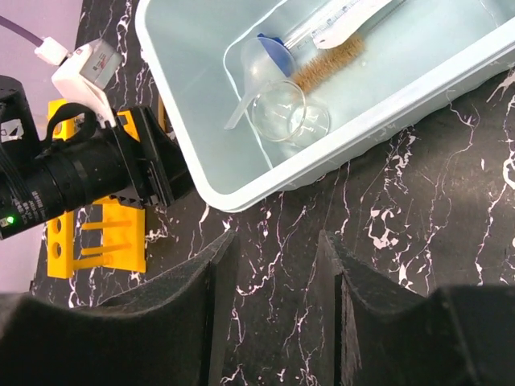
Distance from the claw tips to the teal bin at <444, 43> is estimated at 279 millimeters.
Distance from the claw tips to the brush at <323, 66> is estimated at 266 millimeters.
